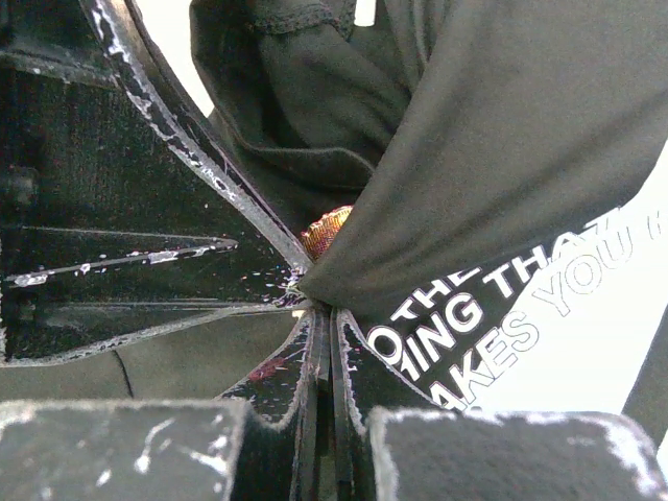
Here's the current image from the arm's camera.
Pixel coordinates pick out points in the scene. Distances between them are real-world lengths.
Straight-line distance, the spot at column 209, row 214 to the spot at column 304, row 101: 82 mm.
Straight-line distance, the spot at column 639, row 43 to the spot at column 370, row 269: 116 mm.
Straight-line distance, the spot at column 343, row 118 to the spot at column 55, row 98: 106 mm.
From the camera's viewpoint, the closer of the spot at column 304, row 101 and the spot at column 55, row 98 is the spot at column 55, row 98.
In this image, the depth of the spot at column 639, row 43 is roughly 145 mm.
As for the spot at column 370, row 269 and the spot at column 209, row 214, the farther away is the spot at column 370, row 269.
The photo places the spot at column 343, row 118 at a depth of 164 mm.
